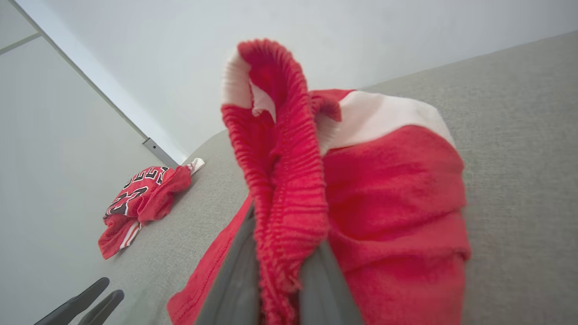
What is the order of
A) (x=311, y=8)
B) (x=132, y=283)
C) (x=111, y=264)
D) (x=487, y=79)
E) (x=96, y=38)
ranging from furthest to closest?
1. (x=96, y=38)
2. (x=311, y=8)
3. (x=111, y=264)
4. (x=132, y=283)
5. (x=487, y=79)

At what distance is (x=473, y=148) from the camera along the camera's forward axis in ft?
0.51

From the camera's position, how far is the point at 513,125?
0.15 m

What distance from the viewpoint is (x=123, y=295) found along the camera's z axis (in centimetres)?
19.0

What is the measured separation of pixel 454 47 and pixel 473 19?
4.6 centimetres

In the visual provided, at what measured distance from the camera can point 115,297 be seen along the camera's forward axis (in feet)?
0.60

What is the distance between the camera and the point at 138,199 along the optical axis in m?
0.35

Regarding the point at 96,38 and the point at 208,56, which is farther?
the point at 96,38

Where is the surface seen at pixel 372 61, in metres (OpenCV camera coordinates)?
(0.173, -0.209, 0.480)

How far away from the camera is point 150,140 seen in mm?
1048

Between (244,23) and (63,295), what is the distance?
3.673 ft

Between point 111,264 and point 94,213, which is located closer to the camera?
point 111,264

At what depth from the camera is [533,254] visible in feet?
0.32

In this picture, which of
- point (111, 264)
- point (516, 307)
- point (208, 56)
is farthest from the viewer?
point (208, 56)

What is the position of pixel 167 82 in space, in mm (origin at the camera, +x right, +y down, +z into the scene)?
(-434, -287, 822)

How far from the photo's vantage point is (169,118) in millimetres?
975

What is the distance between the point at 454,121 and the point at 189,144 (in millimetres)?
1037

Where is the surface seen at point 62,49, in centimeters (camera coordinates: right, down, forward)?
(-84.3, -42.1, 82.4)

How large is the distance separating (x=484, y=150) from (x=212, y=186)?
30.9cm

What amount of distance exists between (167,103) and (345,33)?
29.14 inches

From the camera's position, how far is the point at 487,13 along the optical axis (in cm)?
35.4

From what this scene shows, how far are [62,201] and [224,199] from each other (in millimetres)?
939

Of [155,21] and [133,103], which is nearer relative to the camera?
[155,21]
